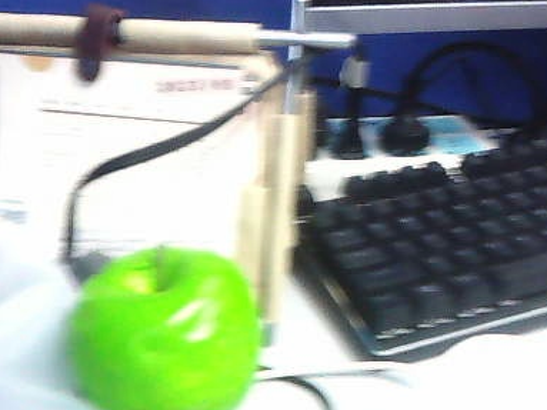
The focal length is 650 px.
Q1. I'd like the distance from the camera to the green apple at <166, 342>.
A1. ~0.237 metres

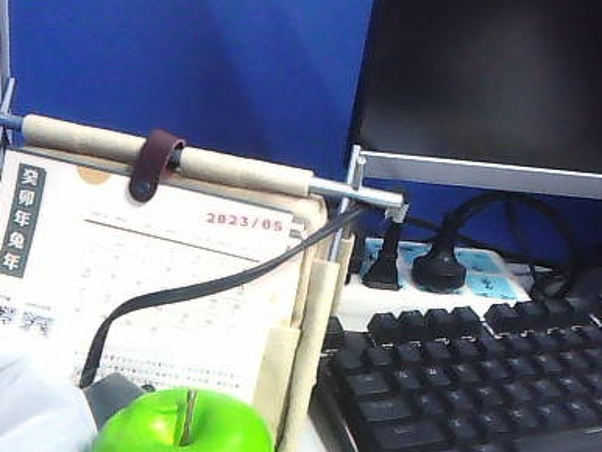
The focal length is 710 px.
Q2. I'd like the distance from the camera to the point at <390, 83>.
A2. ~0.396 metres

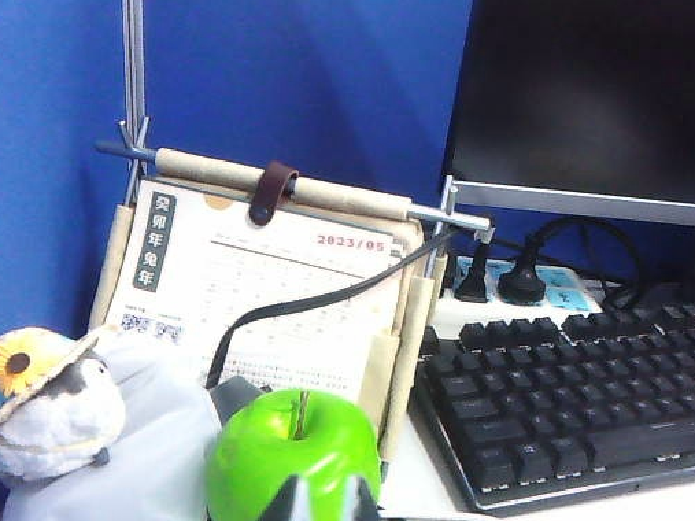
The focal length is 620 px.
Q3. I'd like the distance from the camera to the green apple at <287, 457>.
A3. ~0.274 metres

